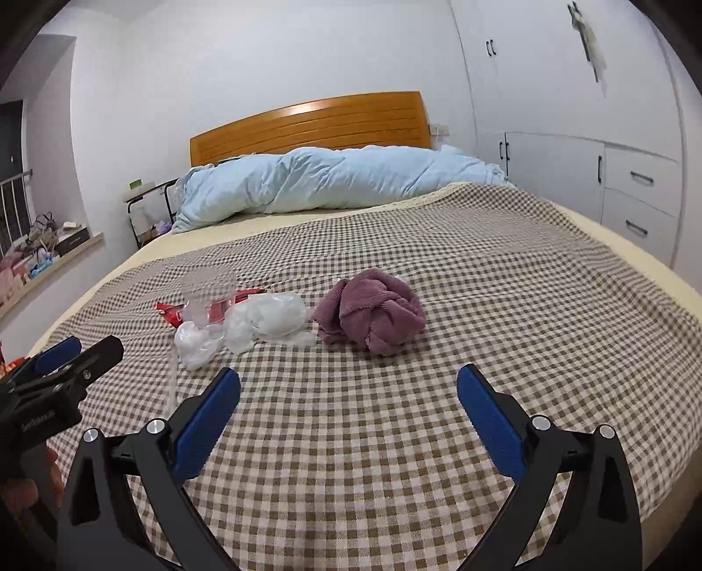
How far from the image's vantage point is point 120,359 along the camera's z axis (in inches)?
4.87

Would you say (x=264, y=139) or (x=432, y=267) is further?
(x=264, y=139)

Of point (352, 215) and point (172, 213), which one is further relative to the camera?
point (172, 213)

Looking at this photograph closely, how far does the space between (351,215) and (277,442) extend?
65.1cm

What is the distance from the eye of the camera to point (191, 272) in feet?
1.90

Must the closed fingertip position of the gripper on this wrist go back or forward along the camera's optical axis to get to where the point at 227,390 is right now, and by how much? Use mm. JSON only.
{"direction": "back", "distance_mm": 36}

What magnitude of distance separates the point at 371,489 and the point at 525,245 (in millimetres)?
467

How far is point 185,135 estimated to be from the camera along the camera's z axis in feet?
5.12

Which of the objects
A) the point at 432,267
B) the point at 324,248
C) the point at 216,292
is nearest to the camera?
the point at 432,267

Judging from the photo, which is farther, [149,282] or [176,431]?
[149,282]

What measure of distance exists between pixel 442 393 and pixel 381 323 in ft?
0.28

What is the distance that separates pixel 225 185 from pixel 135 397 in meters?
0.99

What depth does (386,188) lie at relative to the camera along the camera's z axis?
779 millimetres

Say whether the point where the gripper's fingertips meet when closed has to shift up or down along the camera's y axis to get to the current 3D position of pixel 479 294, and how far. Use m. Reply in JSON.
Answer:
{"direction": "up", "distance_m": 0.032}

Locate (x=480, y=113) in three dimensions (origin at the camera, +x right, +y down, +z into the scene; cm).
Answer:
(98.0, -132.8, 152.7)

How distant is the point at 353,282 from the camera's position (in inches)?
10.69

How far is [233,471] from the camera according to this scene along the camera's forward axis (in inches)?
6.25

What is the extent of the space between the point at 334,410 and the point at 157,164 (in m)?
2.37

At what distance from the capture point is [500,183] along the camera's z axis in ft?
2.33

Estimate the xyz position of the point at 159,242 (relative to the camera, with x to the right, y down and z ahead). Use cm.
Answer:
(-92.8, -24.0, 107.0)

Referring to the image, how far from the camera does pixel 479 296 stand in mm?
318

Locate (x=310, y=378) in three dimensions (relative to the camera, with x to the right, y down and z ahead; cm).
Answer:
(-3.7, 8.4, 24.9)

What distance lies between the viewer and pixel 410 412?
0.657 ft

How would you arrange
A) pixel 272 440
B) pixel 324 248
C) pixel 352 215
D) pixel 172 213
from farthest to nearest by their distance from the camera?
pixel 172 213
pixel 352 215
pixel 324 248
pixel 272 440

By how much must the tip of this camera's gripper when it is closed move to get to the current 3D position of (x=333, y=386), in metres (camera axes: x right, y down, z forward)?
(-0.015, 0.051, 0.108)

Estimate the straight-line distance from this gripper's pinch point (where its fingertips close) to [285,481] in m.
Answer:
0.11

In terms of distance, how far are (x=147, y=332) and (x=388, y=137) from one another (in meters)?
1.82
